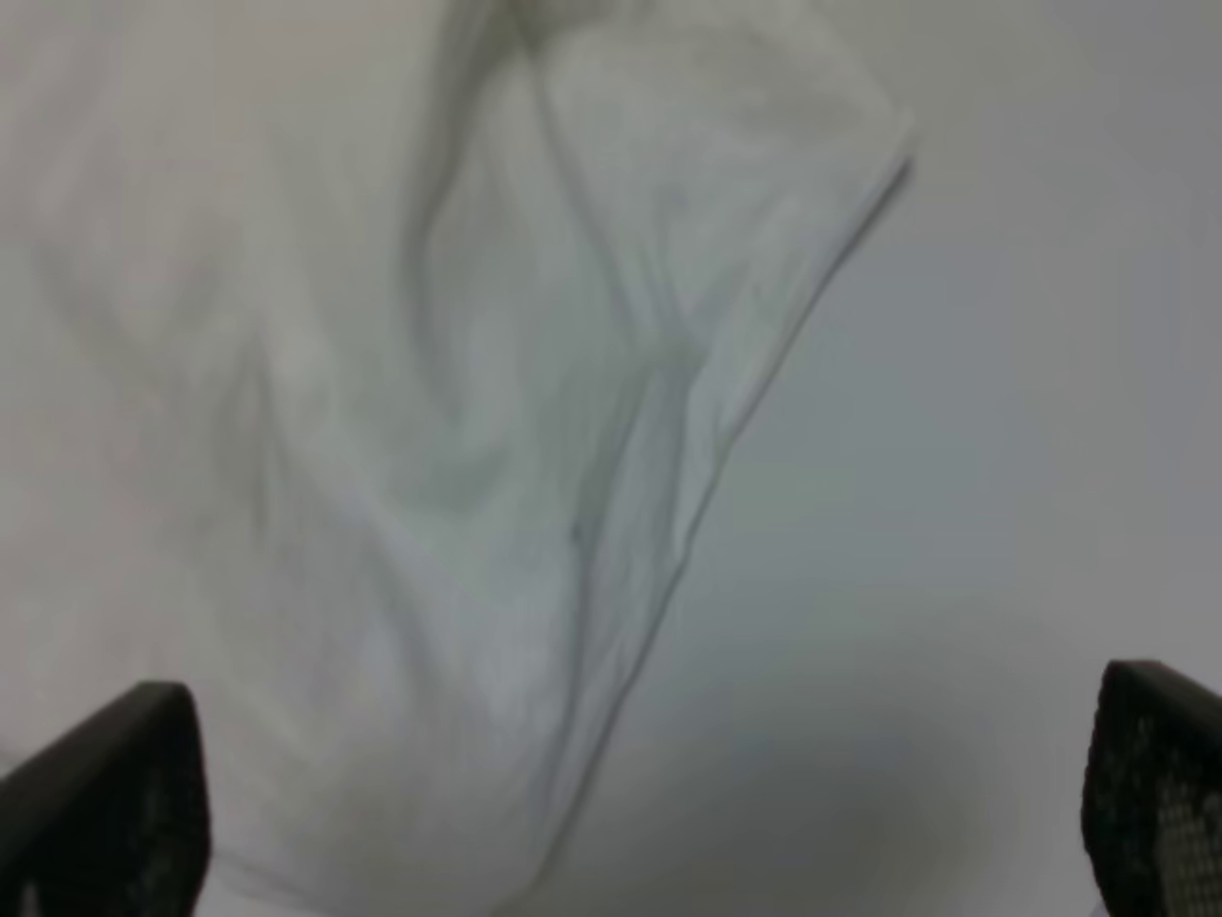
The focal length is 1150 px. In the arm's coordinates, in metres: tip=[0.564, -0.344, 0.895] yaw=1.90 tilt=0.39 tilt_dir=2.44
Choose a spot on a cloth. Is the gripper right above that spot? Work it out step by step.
Cloth: at (405, 300)
Where the gripper would land: (433, 511)
Error right in the picture ≈ -0.005 m
Error up in the picture ≈ 0.042 m
Picture right, in the arm's axes = (cos(yaw), sin(yaw)) = (cos(1.90), sin(1.90)) = (-0.323, 0.946)
Picture up, in the arm's axes = (-sin(yaw), cos(yaw)) = (-0.946, -0.323)
Move = error right × picture right + error up × picture up = -0.005 × (-0.323, 0.946) + 0.042 × (-0.946, -0.323) = (-0.038, -0.018) m
Goal = tip + move = (0.564, -0.344) + (-0.038, -0.018) = (0.526, -0.362) m
Length of the move = √((-0.038)² + (-0.018)²) = 0.042 m
Lined up (within 0.02 m)? 0.042 ≥ 0.02, so no
